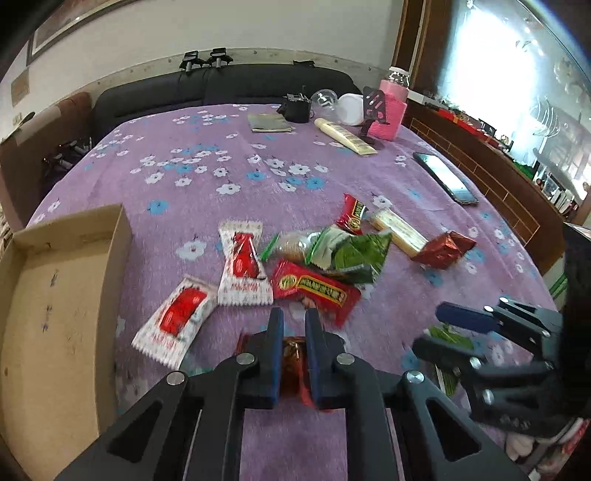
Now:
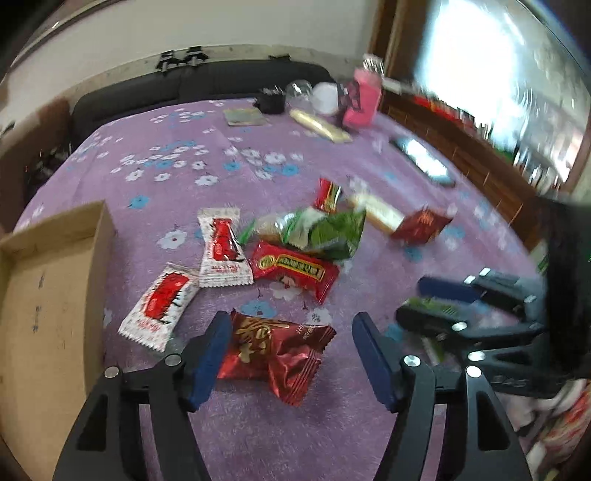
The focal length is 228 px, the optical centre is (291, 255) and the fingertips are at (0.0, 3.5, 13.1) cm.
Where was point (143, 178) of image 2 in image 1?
[163, 182]
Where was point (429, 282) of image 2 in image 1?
[448, 309]
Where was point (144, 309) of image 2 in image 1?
[160, 322]
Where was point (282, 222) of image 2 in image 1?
[306, 241]
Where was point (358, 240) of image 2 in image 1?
[381, 263]
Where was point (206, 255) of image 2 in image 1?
[226, 271]
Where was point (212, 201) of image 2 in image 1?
[234, 211]
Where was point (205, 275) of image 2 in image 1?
[224, 292]
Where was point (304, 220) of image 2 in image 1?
[329, 239]
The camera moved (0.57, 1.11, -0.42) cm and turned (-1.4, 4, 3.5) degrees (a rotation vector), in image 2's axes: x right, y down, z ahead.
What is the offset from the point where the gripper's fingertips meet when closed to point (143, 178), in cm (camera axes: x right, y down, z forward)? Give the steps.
Same point in image 1: (163, 182)
Lens distortion: too large to triangulate
Estimated depth ≈ 23.9 cm
Right of the camera ≈ -19.4 cm
Down from the camera ≈ -10.0 cm
From the fingertips = (right, down, depth) - fingertips = (-19.4, -10.0, 23.9) - (0.0, 3.5, 13.1) = (-19.4, -13.5, 10.8) cm
Between the fingers? no
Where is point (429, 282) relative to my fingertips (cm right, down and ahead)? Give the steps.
Same point in image 1: (448, 309)
Lens distortion: too large to triangulate
Estimated depth ≈ 17.0 cm
Right of the camera ≈ 11.9 cm
Down from the camera ≈ 2.4 cm
From the fingertips = (right, down, depth) - fingertips = (11.9, 2.4, 17.0) - (0.0, 3.5, 13.1) = (11.9, -1.1, 3.9) cm
Between the fingers? no
